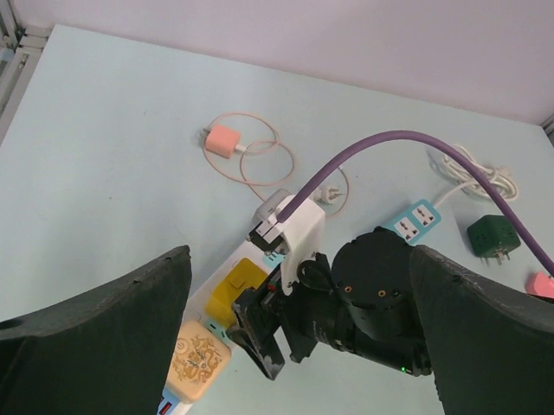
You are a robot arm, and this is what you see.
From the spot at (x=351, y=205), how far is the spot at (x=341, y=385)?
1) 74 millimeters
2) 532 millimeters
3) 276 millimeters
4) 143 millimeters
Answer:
3)
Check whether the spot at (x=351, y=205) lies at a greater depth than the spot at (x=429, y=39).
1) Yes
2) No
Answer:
2)
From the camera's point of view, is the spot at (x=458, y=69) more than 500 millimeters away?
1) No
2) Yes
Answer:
2)
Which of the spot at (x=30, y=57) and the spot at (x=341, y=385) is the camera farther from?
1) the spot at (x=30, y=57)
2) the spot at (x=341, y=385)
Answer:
1)
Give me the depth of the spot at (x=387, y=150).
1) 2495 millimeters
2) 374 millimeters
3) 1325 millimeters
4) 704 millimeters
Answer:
4)
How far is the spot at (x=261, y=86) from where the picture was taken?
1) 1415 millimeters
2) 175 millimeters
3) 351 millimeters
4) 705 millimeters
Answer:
4)
